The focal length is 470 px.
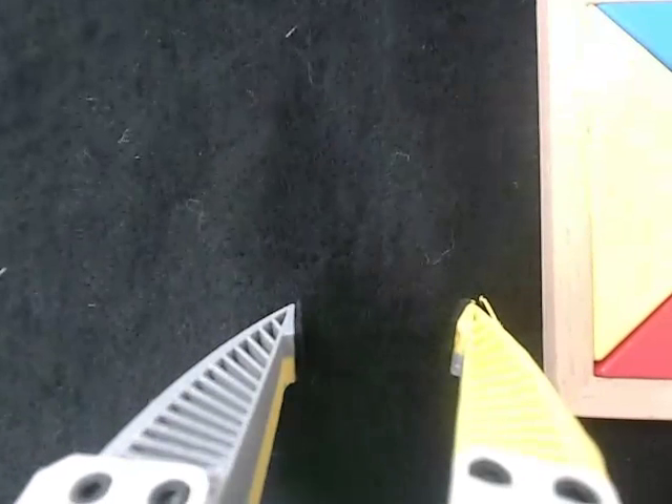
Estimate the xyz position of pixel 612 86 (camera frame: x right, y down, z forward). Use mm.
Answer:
(81, -49, 139)

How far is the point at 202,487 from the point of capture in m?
0.072

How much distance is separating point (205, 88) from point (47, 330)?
9.5 centimetres

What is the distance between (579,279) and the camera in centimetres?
13.4

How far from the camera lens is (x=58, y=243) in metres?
0.160

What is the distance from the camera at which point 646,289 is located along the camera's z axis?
5.15 inches

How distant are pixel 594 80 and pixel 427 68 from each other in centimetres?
4.9

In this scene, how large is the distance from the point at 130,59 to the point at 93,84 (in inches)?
0.62

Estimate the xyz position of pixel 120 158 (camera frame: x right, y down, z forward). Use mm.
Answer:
(-73, -32, 161)

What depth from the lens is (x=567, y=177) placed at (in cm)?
13.8

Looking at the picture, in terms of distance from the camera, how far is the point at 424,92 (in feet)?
0.489

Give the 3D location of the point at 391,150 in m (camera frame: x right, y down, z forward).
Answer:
(0.018, -0.032, 0.148)

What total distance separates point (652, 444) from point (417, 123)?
0.112 metres

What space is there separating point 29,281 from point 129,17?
97 millimetres

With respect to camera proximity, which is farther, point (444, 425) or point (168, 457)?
point (444, 425)

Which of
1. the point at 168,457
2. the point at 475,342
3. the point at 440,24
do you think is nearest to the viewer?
the point at 168,457

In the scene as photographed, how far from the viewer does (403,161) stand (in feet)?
0.483

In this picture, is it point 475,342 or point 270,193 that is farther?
point 270,193

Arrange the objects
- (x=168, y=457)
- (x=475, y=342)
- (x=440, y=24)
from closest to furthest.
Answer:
1. (x=168, y=457)
2. (x=475, y=342)
3. (x=440, y=24)

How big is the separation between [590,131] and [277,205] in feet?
0.313

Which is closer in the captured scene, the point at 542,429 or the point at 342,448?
the point at 542,429

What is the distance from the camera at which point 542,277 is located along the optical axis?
0.449 ft

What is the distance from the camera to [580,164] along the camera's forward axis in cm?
13.8
